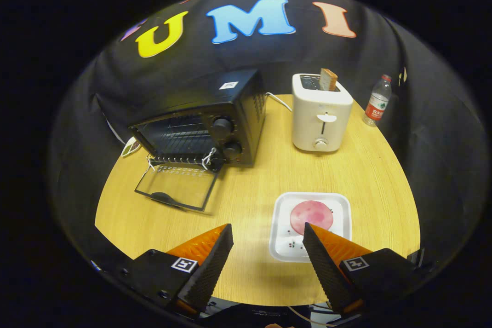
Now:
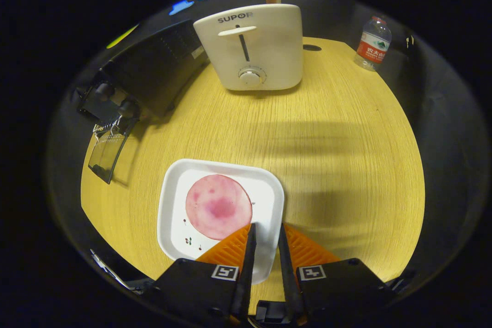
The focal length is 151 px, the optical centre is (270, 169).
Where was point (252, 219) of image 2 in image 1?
[333, 222]
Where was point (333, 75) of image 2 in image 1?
[353, 137]
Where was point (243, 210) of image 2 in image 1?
[329, 218]
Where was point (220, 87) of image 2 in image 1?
[289, 145]
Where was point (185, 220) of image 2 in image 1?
[289, 230]
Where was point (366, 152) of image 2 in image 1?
[377, 182]
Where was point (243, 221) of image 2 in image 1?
[328, 224]
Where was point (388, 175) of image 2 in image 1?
[390, 191]
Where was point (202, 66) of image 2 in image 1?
[261, 123]
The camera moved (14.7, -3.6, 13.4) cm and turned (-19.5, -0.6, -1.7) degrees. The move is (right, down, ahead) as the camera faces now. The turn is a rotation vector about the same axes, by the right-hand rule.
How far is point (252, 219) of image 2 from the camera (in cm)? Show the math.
Same point in image 1: (333, 222)
Lens distortion: too large to triangulate
Estimated depth ≈ 15.1 cm
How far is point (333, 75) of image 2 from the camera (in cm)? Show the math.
Same point in image 1: (353, 137)
Lens distortion: too large to triangulate
Estimated depth ≈ 20.8 cm
